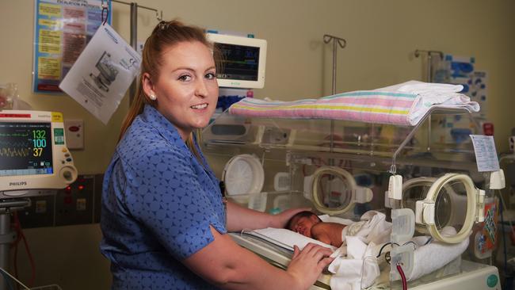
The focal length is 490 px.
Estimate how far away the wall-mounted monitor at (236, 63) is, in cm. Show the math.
Edge pixels: (210, 41), (266, 41)
Actual size ~ 25.9 cm
Size in the image = 266 - 210 = 56 px
Distance from the camera = focal length * actual size / size in the image = 490 * 25.9 / 56 = 226.6 cm
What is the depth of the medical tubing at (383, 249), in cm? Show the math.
Edge pixels: (392, 242), (377, 258)
Actual size ~ 6.0 cm
Size in the image = sqrt((392 - 377)**2 + (258 - 242)**2) = 22 px
Distance from the camera = focal length * actual size / size in the image = 490 * 6.0 / 22 = 133.6 cm
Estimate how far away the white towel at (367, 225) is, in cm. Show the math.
Edge pixels: (342, 230), (391, 230)
Actual size ~ 15.8 cm
Size in the image = 391 - 342 = 49 px
Distance from the camera = focal length * actual size / size in the image = 490 * 15.8 / 49 = 158.0 cm
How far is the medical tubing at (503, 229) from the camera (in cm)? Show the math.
Edge pixels: (500, 192), (506, 273)
Actual size ~ 37.7 cm
Size in the image = sqrt((506 - 500)**2 + (273 - 192)**2) = 81 px
Distance from the camera = focal length * actual size / size in the image = 490 * 37.7 / 81 = 228.1 cm
